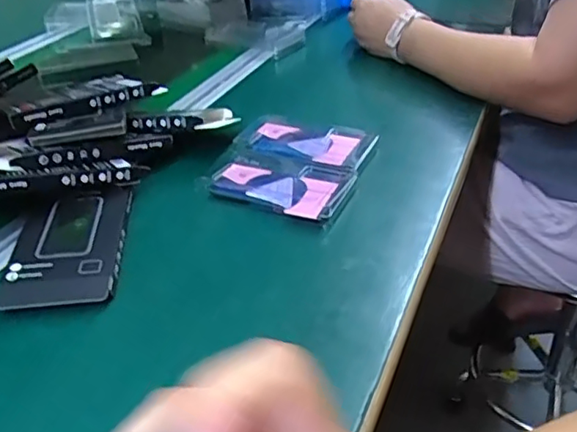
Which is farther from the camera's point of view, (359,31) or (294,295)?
(359,31)

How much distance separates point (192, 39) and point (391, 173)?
518 mm

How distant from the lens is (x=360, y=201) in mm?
501

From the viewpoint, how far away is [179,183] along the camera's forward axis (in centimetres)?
53.0

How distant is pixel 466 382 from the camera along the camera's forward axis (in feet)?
3.658

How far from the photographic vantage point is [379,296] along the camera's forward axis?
0.406 meters

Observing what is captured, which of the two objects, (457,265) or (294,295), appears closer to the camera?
(294,295)

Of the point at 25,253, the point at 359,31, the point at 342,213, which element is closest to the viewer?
the point at 25,253

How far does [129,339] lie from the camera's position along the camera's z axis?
0.383 meters

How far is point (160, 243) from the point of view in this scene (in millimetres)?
462

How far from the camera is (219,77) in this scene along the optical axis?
2.449ft

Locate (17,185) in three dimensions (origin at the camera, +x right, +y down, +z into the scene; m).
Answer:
(-0.214, -0.024, 0.470)

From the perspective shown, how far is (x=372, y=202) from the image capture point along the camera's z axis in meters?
0.500

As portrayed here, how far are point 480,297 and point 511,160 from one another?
0.419 metres

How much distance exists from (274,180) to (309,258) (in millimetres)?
96

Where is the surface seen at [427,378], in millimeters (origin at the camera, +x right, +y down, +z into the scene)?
(269, 315, 1128)

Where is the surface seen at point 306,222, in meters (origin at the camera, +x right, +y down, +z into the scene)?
(0.014, 0.006, 0.473)

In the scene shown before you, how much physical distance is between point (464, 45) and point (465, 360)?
2.208 feet

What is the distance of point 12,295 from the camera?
0.410m

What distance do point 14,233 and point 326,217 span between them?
0.251 metres

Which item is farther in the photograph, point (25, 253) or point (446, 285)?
point (446, 285)

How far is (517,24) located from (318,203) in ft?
1.510

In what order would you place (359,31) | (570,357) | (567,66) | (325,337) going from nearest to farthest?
(325,337)
(567,66)
(359,31)
(570,357)
